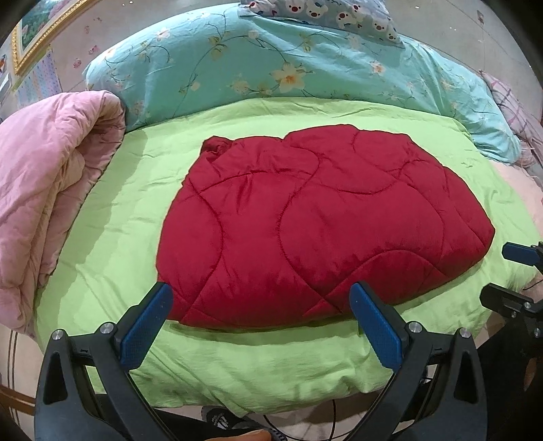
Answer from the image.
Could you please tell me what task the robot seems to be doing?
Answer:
Handling or folding fabric items
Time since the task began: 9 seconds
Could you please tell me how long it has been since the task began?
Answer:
It has been 9 seconds since the task began.
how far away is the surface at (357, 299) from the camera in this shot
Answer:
About 3.8 inches from the camera.
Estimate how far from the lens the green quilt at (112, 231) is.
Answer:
The green quilt at (112, 231) sits about 14.0 inches away.
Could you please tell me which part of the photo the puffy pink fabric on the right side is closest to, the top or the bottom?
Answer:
The puffy pink fabric is on the left, around mid-height.
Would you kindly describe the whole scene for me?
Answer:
Several pieces of fabric are laid out, with a dark red quilted item lying on a light green cloth. A teal floral fabric is bunched up behind them, and a puffy pink one sits to the left. Dark robotic arms with blue sections reach in from the bottom and right edges.
